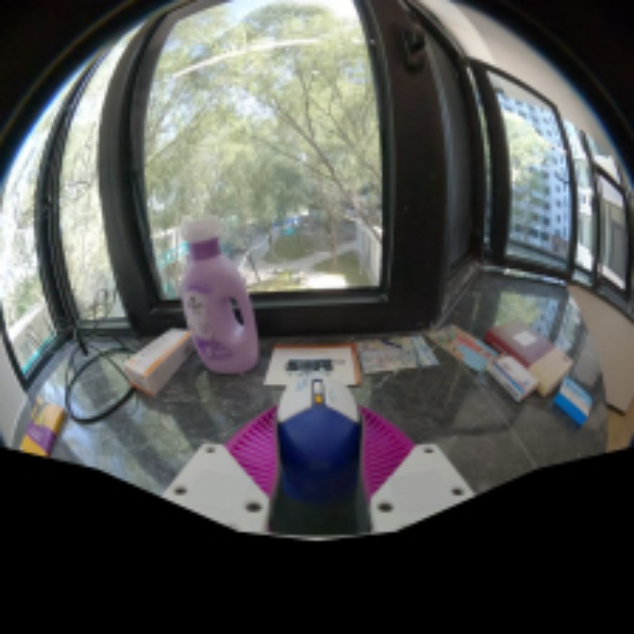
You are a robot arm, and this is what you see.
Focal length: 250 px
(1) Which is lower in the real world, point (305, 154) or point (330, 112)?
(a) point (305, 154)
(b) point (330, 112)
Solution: (a) point (305, 154)
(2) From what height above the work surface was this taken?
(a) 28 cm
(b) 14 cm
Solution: (a) 28 cm
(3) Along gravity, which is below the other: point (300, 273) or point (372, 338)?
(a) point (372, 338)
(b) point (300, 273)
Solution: (a) point (372, 338)
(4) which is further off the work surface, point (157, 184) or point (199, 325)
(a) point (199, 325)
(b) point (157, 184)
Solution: (b) point (157, 184)
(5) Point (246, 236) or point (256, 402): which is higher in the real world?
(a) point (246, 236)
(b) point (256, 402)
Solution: (a) point (246, 236)
